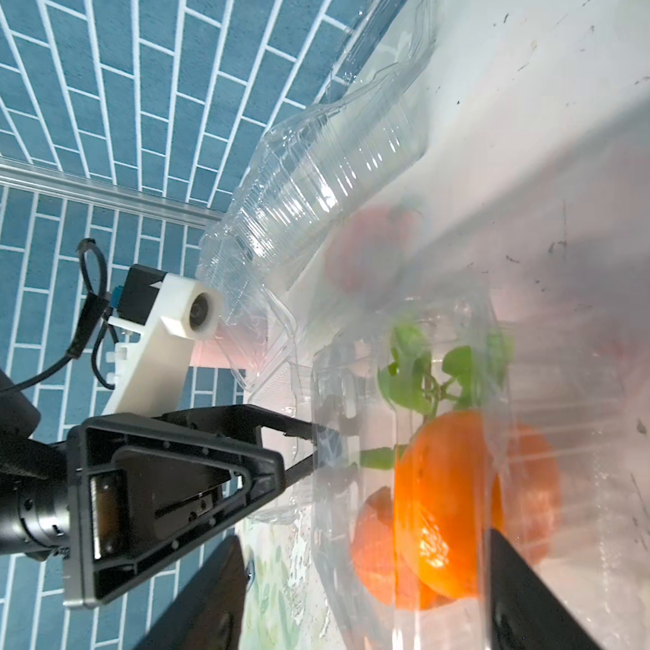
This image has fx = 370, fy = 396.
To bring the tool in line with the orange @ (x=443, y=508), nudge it right.
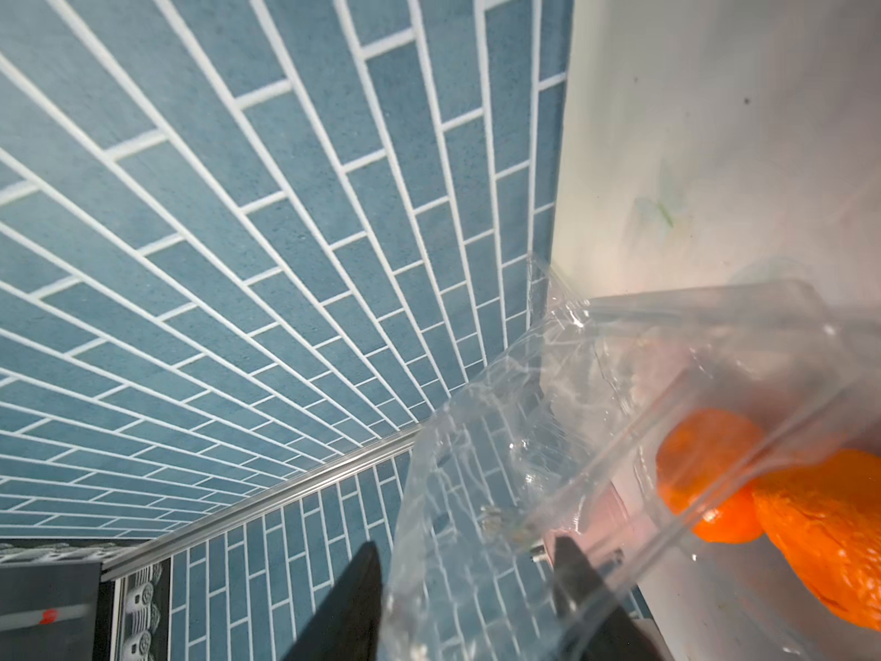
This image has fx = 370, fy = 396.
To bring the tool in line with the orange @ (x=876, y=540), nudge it right.
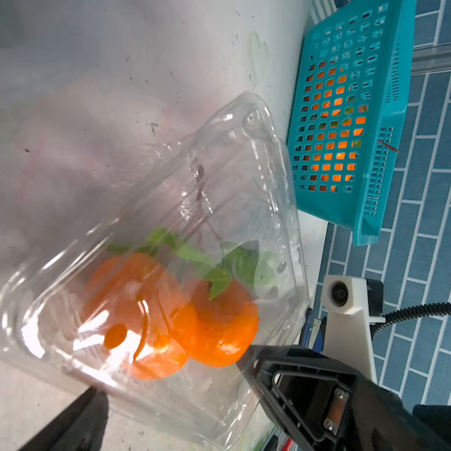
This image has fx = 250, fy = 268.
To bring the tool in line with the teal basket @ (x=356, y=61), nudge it right.
